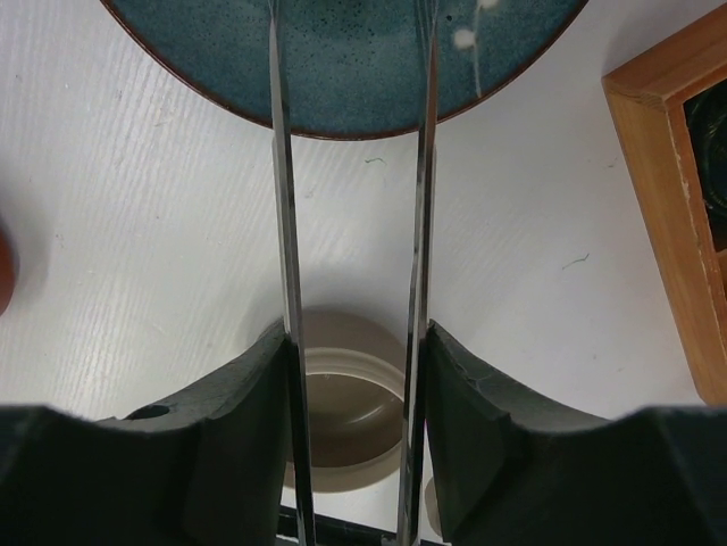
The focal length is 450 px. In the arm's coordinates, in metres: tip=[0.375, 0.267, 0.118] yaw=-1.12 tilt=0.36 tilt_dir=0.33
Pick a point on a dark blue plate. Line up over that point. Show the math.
Dark blue plate: pixel (354, 57)
Spot straight below the gripper: (350, 208)
Gap right in the image: about 0.002 m
Gap up in the image: about 0.076 m
Image right, in the arm's axes = (cos(yaw), sin(yaw)) = (cos(-1.12), sin(-1.12)) = (0.436, -0.900)
Image up, in the arm's axes = (-sin(yaw), cos(yaw)) = (0.900, 0.436)
Move = gap right * image right + gap up * image up = 0.002 * (0.436, -0.900) + 0.076 * (0.900, 0.436) = (0.069, 0.031) m
Goal = tip + move = (0.375, 0.267) + (0.069, 0.031) = (0.444, 0.298) m
Length of the move = sqrt(0.069^2 + 0.031^2) = 0.076 m
Lined up before moving (within 0.02 m)? 0.076 >= 0.02, so no
